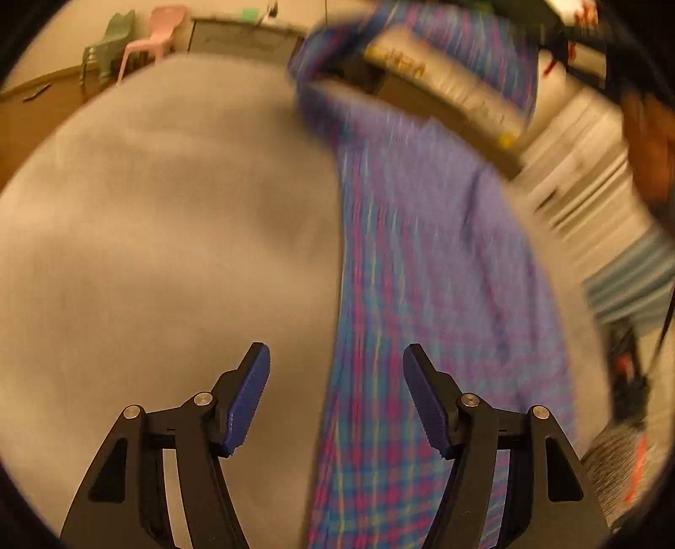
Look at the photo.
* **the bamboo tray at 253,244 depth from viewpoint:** can't see any bamboo tray
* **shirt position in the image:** 422,275
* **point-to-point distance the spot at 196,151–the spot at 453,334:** 0.29 m
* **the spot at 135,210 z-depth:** 0.15 m
